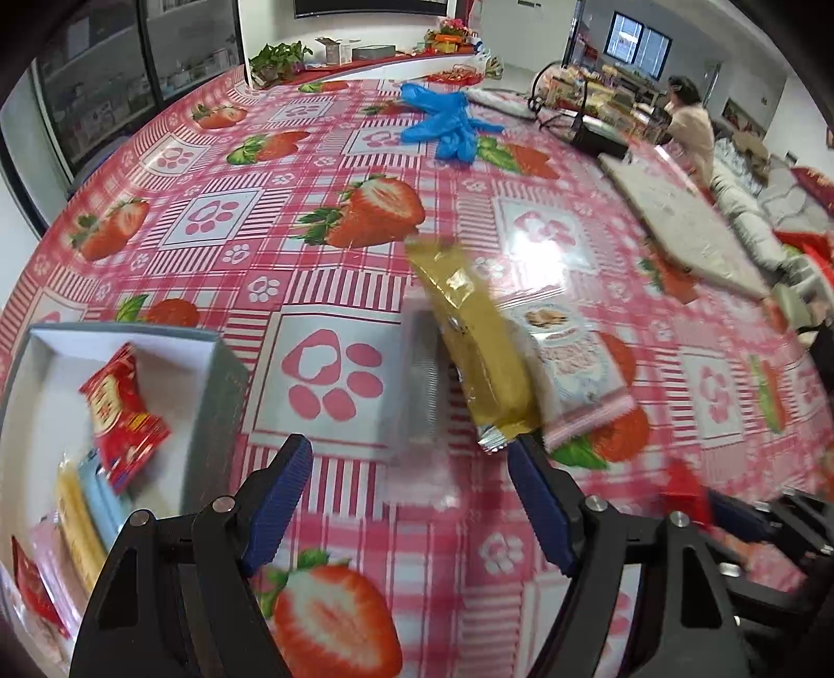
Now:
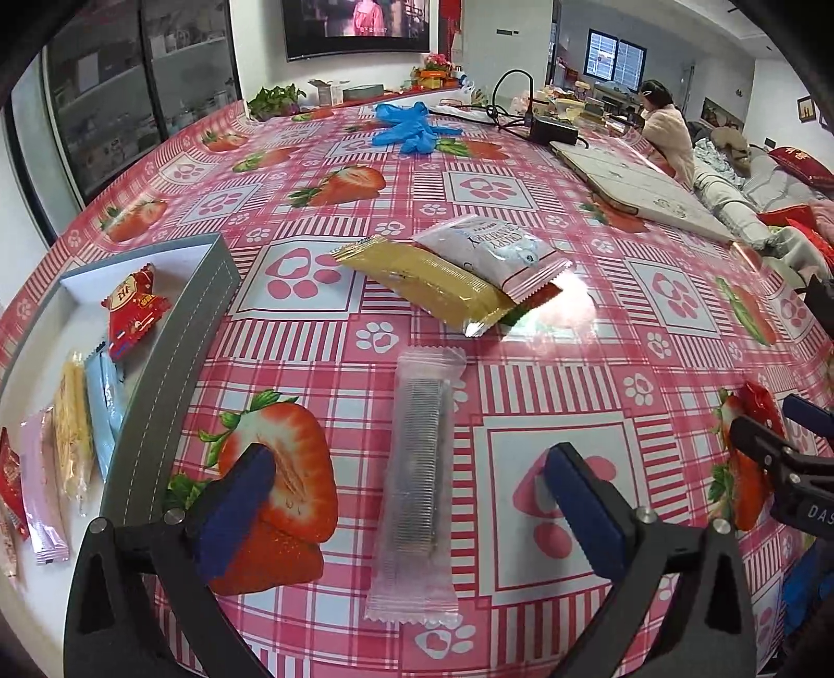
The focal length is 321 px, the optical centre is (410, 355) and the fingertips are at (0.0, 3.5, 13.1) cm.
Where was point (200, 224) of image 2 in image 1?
[188, 251]
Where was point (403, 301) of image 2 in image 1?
[461, 435]
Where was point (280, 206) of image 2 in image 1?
[290, 238]
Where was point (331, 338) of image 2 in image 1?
[381, 488]
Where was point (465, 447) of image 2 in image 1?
[515, 606]
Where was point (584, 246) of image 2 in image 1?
[644, 334]
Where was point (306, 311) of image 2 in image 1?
[345, 443]
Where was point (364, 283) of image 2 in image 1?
[413, 400]
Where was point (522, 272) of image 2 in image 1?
[577, 411]
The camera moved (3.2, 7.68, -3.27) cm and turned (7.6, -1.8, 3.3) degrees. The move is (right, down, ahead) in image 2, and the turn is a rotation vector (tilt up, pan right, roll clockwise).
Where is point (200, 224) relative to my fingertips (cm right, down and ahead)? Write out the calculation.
In image 1: (188, 251)
Lens distortion: too large to triangulate
Depth by eye ≈ 22.2 cm
Right of the camera ≈ -18.6 cm
Down from the camera ≈ -11.7 cm
From the fingertips = (right, down, depth) - fingertips = (-18.6, -11.7, 22.2) - (0.0, 3.5, 13.1) = (-18.6, -15.2, 9.1) cm
If I closed now, would that point be between the fingertips? no
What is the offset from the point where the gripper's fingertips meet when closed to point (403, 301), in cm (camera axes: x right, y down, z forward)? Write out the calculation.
In image 1: (461, 435)
Lens distortion: small
With the camera's turn undone = (461, 435) rotated by (-7.6, 1.8, -3.3) degrees = (480, 479)
Shift in y = 479 - 301 = 178 px
Pixels from centre = 479 - 355 = 124 px
Depth = (focal length · move down - pixels from centre · move ahead) / shift = (321 · 7.68 - 124 · (-3.27)) / 178 = (2465.28 - (-405.48)) / 178 = 2870.76 / 178 = 16.1 cm
Right of the camera = (x - centre x) · depth / focal length = (403 - 410) · 16.1 / 321 = -0.4 cm
Down from the camera = (y - centre y) · depth / focal length = (301 - 355) · 16.1 / 321 = -2.7 cm
From the fingertips = (right, down, depth) - fingertips = (-0.4, -2.7, 16.1) - (0.0, 3.5, 13.1) = (-0.4, -6.2, 3.0) cm
If I closed now, would that point be between the fingertips? no
